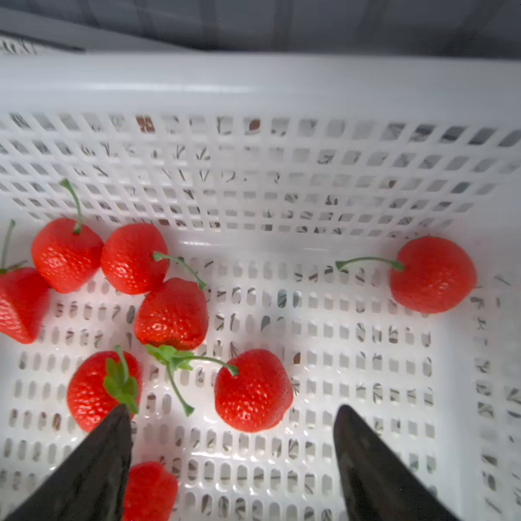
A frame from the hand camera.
Looking at the image, is the white perforated basket seen at [289, 163] situated on the gripper's left or right? Reply in plain English.
Answer:
The white perforated basket seen at [289, 163] is positioned to the gripper's right.
Report the distance the white perforated basket seen at [289, 163] lies ahead of the fingertips along the gripper's heading. No need to be exact. Reply in plain English.
Answer:
Only counting the approach direction, the white perforated basket seen at [289, 163] is forward of the fingertip plane by 6cm.
Calculate the tool-frame translation, excluding approach, that aligns the gripper with the strawberry seen at [67, 246]. No need to be exact. Reply in plain English.
Answer:
Lining the jaws up with the strawberry seen at [67, 246] requires a translation of 9cm to the left and 2cm up.
How far does the hand have to reach forward to get level with the strawberry seen at [67, 246]? No need to be exact. Reply in plain English.
Answer:
Moving straight along its axis, the tool tip reaches the level of the strawberry seen at [67, 246] after 8cm.
